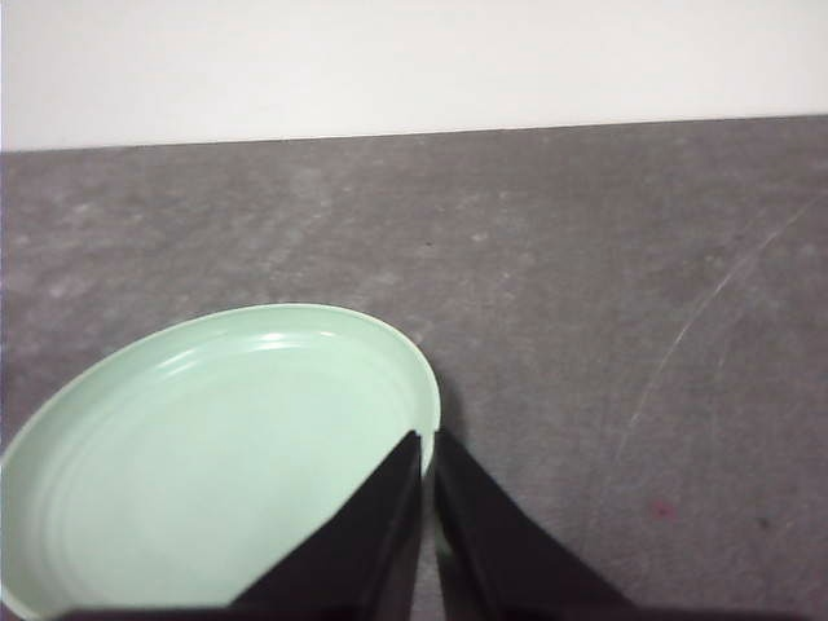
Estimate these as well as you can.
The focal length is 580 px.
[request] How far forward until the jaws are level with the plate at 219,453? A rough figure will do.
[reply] The plate at 219,453: 14 cm.
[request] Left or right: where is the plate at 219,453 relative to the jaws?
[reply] The plate at 219,453? left.
